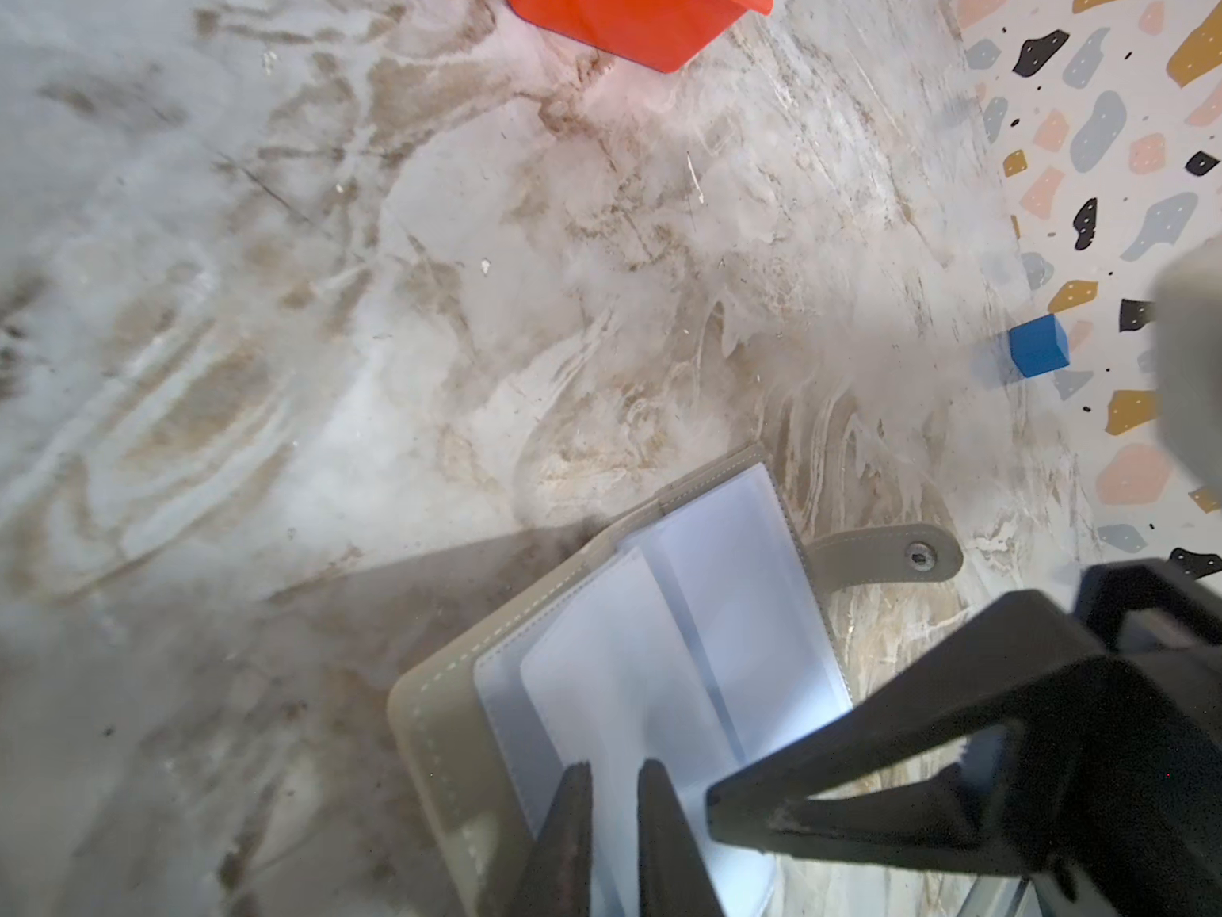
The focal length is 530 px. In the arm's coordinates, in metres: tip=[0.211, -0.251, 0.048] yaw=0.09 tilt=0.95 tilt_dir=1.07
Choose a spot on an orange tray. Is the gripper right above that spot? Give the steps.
Orange tray: at (652, 28)
Where the gripper would land: (505, 769)
Gap right in the picture ≈ 0.033 m
Gap up in the picture ≈ 0.217 m
Picture right, in the arm's axes = (cos(yaw), sin(yaw)) = (cos(0.09), sin(0.09)) = (0.996, 0.090)
Picture up, in the arm's axes = (-sin(yaw), cos(yaw)) = (-0.090, 0.996)
Move = gap right × picture right + gap up × picture up = 0.033 × (0.996, 0.090) + 0.217 × (-0.090, 0.996) = (0.013, 0.219) m
Target = tip + move = (0.211, -0.251) + (0.013, 0.219) = (0.224, -0.032) m
Distance to move = √(0.013² + 0.219²) = 0.219 m
Lined up (within 0.02 m)? 0.219 ≥ 0.02, so no
